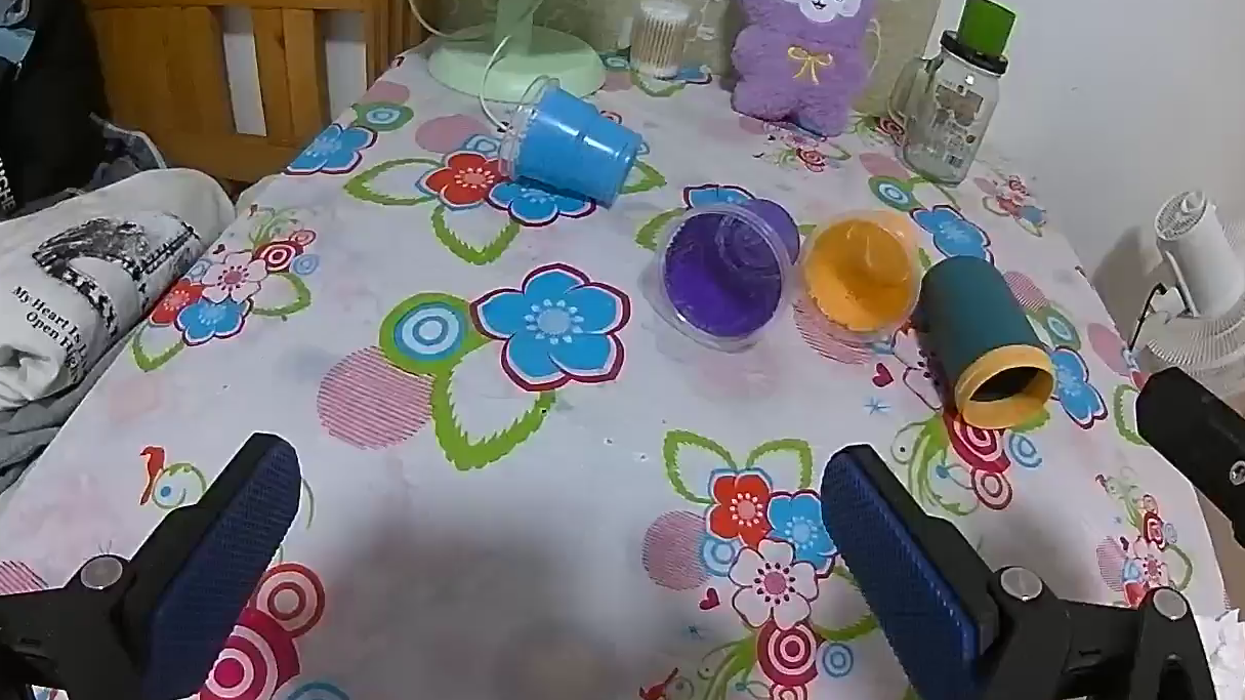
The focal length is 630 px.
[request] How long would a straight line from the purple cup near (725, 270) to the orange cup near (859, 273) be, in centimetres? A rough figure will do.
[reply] 9 cm
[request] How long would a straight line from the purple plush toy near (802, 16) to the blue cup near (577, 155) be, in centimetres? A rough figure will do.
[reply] 30 cm
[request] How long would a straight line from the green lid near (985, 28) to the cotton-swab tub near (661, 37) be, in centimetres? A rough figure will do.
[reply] 33 cm
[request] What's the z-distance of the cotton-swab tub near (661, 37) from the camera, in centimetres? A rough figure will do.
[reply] 62 cm
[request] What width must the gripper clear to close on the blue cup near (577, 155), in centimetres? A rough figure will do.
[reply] 8 cm
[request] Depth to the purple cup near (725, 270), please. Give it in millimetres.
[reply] 378 mm
